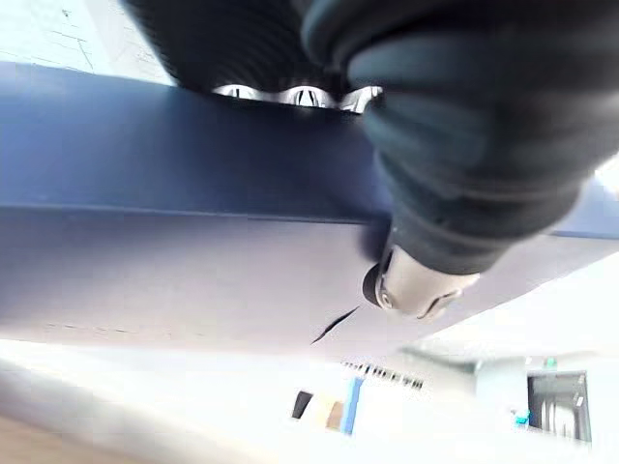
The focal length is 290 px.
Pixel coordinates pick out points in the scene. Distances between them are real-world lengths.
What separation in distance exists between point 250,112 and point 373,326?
13.0cm

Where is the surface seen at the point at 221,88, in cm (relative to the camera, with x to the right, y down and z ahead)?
(-2.7, -4.3, 8.3)

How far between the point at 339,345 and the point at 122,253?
0.492ft

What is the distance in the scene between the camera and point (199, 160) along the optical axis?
0.075m

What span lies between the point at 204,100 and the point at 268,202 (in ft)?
0.131

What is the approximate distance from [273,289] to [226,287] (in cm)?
1.7

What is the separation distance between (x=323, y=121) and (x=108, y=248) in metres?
0.074

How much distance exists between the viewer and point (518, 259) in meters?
0.108

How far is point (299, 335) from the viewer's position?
0.175m

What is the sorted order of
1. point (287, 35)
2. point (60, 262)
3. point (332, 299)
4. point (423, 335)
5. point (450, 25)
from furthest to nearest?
1. point (423, 335)
2. point (332, 299)
3. point (60, 262)
4. point (287, 35)
5. point (450, 25)

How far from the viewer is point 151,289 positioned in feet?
0.368

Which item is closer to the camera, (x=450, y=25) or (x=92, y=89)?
(x=450, y=25)

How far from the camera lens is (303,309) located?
0.445 feet

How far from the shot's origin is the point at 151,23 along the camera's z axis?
0.206 ft

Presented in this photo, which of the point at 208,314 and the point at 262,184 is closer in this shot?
the point at 262,184

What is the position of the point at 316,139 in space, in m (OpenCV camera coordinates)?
(-0.001, -0.030, 0.086)

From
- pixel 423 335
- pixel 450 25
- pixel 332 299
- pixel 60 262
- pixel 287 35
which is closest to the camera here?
pixel 450 25

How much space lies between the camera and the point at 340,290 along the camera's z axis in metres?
0.119

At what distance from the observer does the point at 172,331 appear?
0.543ft

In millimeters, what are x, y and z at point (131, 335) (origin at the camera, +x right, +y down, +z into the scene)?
(-109, 56, 170)

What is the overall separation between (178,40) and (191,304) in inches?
3.88

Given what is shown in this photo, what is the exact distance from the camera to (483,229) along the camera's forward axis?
0.199 ft
